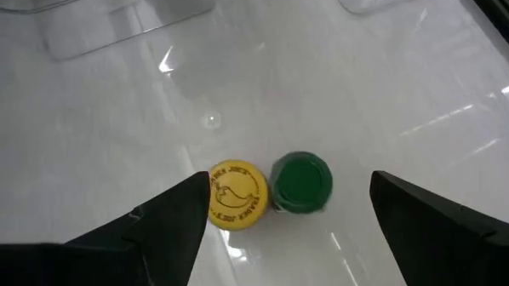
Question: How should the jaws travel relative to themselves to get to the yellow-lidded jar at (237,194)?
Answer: Move the gripper 3.4cm left, 4.8cm down and 7.3cm forward.

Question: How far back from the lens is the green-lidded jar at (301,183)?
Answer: The depth is 19.6cm.

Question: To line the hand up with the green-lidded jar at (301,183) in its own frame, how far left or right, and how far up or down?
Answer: Aligning the claw with the green-lidded jar at (301,183) in gripper coordinates takes 1.1cm right and 4.2cm down.

